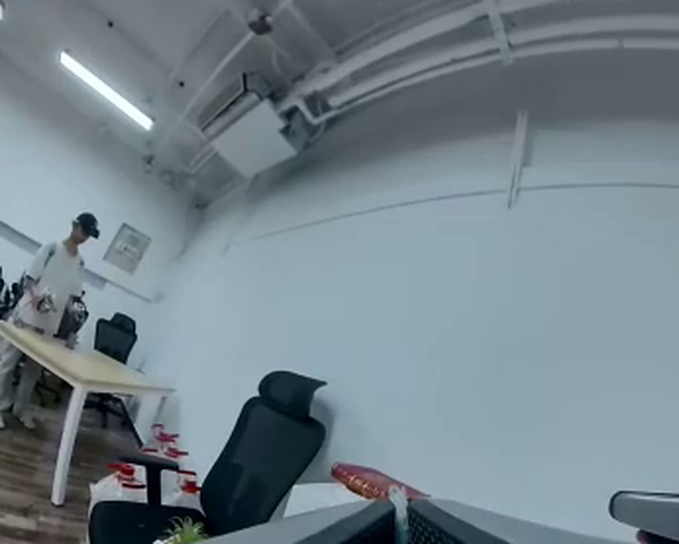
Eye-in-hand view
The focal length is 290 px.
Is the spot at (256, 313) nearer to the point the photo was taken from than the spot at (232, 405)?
no
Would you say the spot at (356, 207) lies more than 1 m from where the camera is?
yes
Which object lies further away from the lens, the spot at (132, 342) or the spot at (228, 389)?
the spot at (132, 342)
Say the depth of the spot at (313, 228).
2.10 m
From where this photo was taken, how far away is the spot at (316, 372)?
1.34 m
